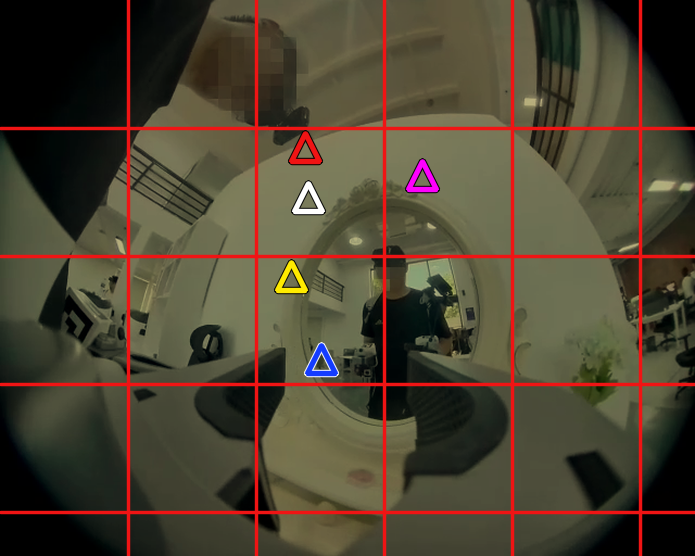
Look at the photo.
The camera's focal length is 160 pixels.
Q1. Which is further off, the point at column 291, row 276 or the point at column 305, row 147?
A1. The point at column 305, row 147

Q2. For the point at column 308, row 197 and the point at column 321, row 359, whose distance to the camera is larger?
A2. The point at column 308, row 197

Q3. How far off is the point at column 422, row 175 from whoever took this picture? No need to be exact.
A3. Around 45 cm

